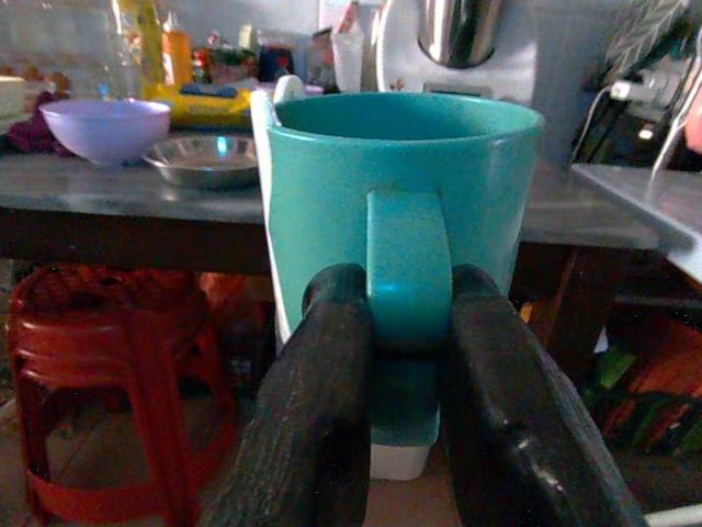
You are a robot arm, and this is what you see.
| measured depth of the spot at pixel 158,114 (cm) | 53.2 |
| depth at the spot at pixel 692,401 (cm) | 92.0 |
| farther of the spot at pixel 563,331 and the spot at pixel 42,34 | spot at pixel 42,34 |
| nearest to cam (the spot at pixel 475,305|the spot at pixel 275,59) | spot at pixel 475,305 |
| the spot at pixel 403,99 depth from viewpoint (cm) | 17.3 |
